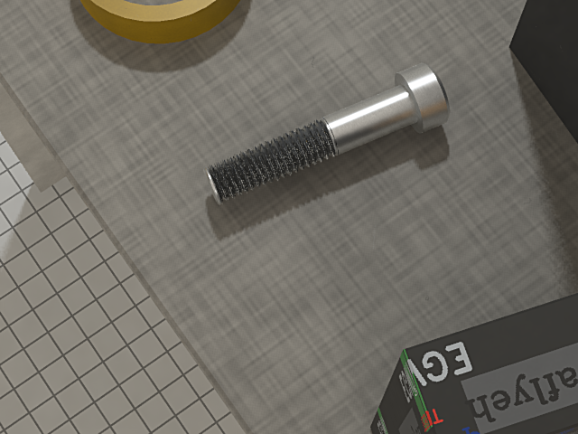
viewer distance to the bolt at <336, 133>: 0.531m.
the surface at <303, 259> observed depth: 0.538m.
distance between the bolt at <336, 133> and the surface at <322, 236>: 0.050m.
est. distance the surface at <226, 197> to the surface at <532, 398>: 0.230m.
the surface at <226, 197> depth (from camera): 0.536m.
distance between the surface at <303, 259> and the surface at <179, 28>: 0.130m.
